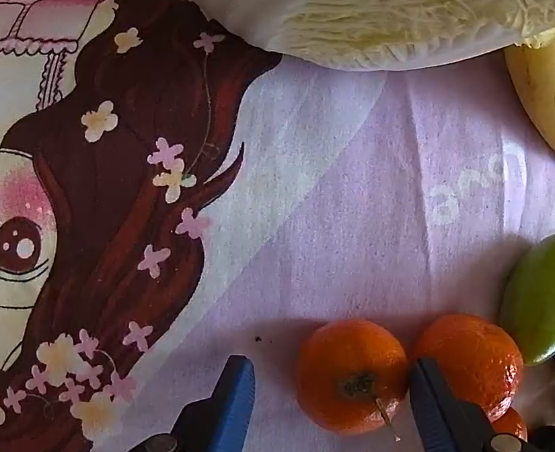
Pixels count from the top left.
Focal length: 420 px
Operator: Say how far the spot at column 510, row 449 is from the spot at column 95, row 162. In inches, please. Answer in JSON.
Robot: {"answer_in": 6.0}
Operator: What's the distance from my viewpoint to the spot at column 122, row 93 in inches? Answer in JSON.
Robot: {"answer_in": 5.8}
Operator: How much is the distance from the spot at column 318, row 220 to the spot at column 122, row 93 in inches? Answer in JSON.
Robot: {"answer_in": 3.6}
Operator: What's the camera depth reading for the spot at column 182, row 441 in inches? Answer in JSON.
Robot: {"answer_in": 3.0}
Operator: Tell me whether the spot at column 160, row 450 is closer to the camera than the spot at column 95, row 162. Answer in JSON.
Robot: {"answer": true}
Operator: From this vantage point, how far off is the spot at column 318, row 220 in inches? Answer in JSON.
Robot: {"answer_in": 6.2}
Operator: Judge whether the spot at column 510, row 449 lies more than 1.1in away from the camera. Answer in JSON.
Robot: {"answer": true}
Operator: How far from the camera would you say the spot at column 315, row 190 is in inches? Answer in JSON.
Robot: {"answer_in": 6.3}
